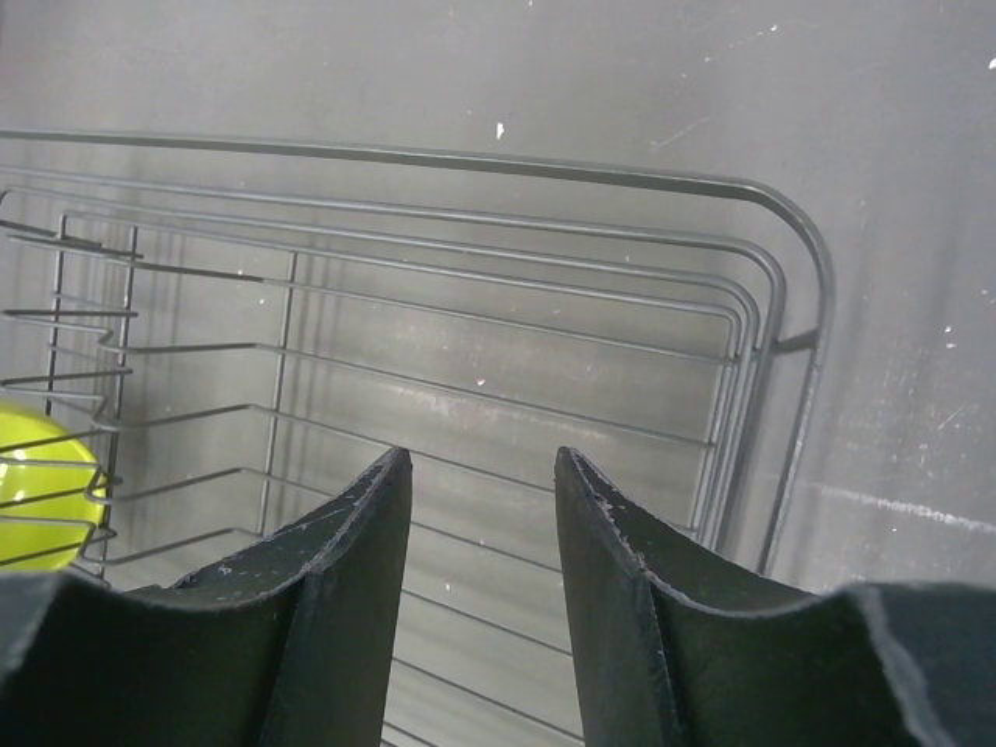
Prompt: Should the jaws be shifted right to match up with the yellow bowl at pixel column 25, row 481? Yes or no?
Response: No

Prompt: How far does the arm still need to advance before the fingertips are even with the yellow bowl in centimetres? Leave out the unit.
Response: 7.2

